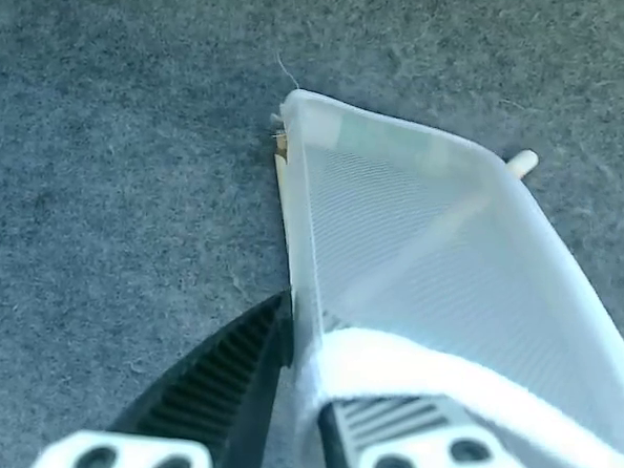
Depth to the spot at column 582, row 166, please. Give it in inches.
Around 11.4 inches

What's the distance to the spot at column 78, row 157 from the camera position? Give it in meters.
Around 0.285 meters

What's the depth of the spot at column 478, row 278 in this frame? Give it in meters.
Around 0.208 meters

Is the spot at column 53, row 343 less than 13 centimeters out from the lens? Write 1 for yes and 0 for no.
0

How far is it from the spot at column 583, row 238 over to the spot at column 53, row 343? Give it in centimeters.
Around 32.4 centimeters

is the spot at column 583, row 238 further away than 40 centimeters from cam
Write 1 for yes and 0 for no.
0

